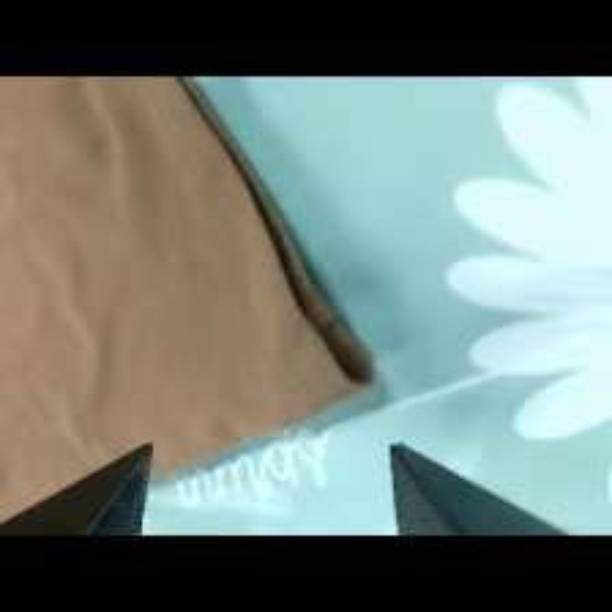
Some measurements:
Comparing point (252, 427) and point (550, 296), the smaller distance from the camera belongs to point (550, 296).
Point (536, 170) sits 14.1 cm from the camera.
The camera sees point (555, 498) at a depth of 17.3 cm.
Of point (430, 118) and point (206, 370), the camera is farther from point (206, 370).
From the lens, point (528, 222) is about 14.7 cm away.
